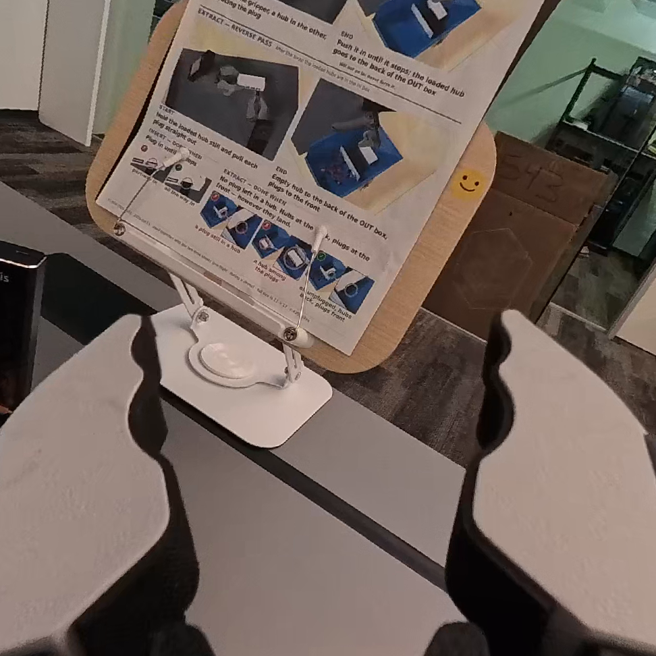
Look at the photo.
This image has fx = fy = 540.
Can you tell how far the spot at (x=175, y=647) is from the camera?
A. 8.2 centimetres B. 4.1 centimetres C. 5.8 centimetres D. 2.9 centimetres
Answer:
C
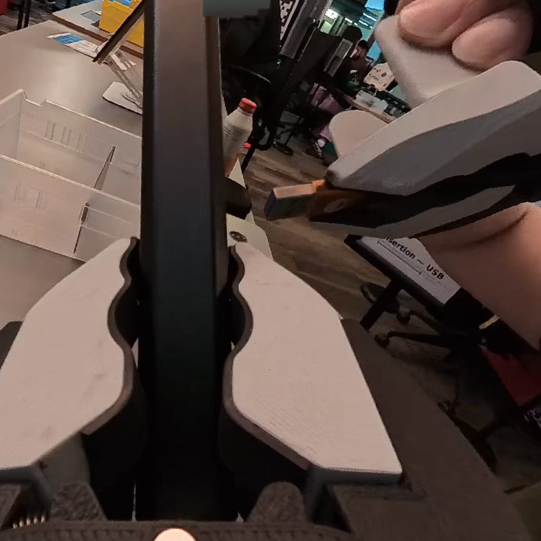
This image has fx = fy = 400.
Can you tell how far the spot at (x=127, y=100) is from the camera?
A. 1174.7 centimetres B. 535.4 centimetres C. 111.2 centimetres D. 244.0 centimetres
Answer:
C
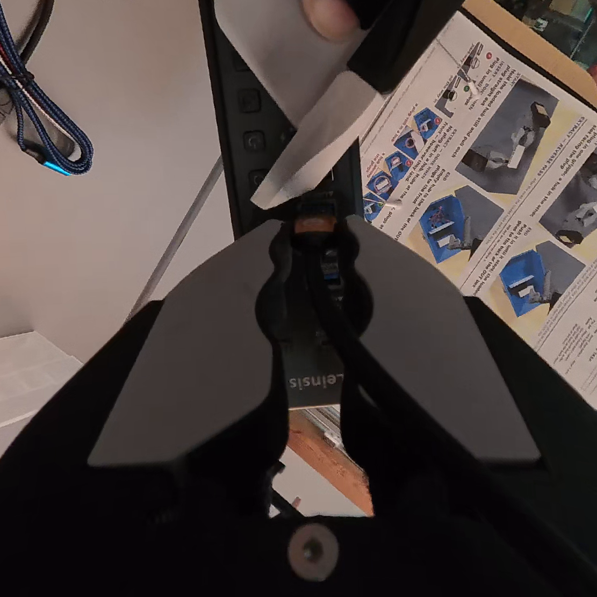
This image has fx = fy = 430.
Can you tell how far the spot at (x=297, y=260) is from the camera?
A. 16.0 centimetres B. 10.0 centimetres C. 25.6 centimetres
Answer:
A
